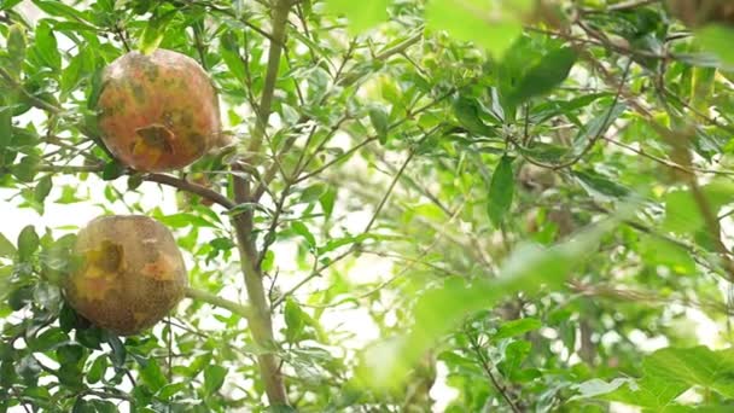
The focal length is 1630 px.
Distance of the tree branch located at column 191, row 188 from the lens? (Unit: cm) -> 113 centimeters or so.
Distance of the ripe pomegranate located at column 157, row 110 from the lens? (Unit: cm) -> 103 centimeters or so.
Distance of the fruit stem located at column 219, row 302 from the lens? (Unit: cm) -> 118 centimeters or so.
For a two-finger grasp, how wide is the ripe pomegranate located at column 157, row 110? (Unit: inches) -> It measures about 3 inches.
